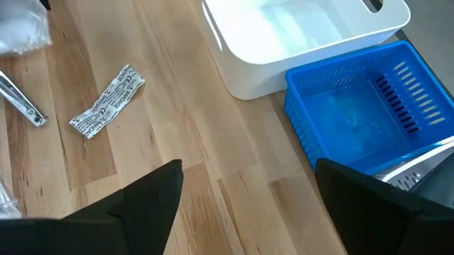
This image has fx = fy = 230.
horizontal and vertical gripper correction for the white bin at 270,35: Right: 3.9 centimeters; up: 6.2 centimeters
the ribbed blue bin at 369,105 side relative to gripper (left/right): Right
gripper advance to level with the white bin at 270,35: 22.6 centimeters
